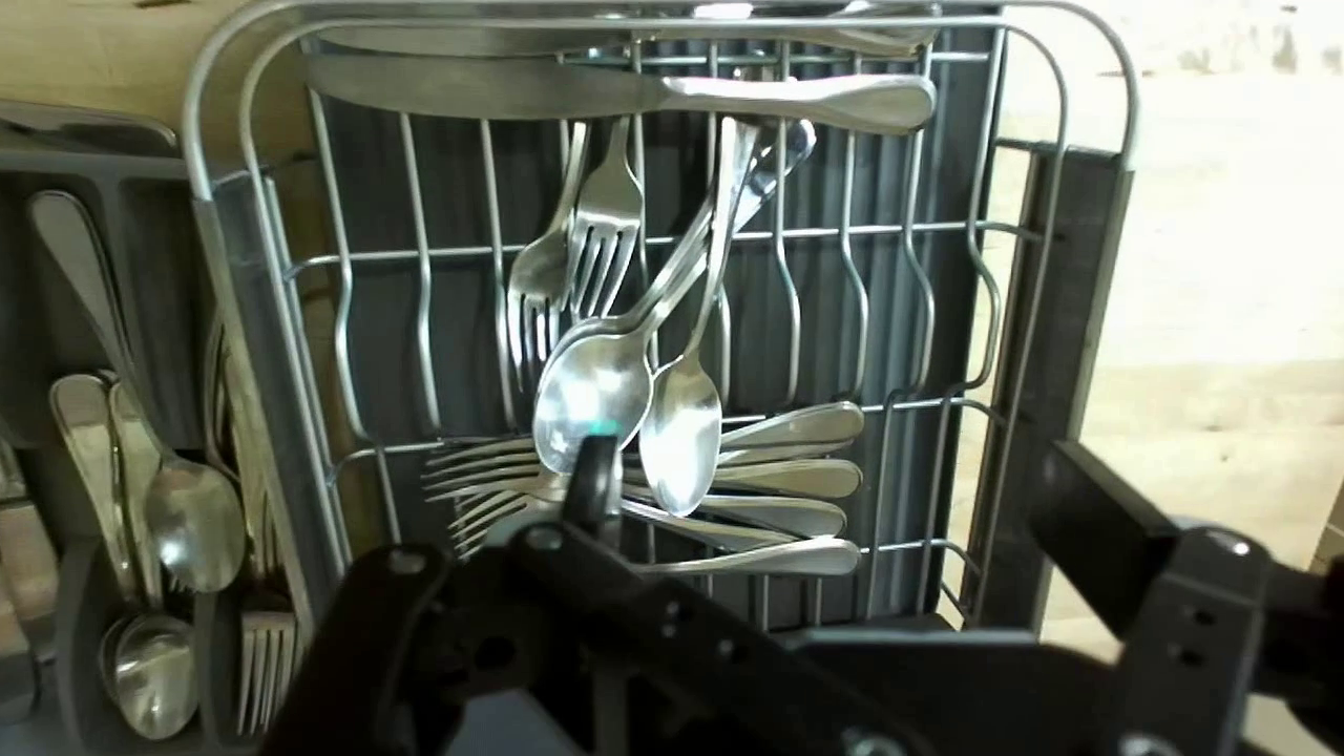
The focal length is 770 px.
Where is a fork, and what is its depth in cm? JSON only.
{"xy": [604, 232], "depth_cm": 31.9}
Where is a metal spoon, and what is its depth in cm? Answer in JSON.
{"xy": [678, 432], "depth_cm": 31.8}
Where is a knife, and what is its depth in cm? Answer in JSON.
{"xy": [510, 90], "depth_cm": 28.7}
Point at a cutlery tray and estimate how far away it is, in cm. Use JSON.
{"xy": [856, 281], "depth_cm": 35.1}
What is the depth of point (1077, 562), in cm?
14.1
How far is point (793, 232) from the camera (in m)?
0.34
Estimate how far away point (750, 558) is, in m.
0.39
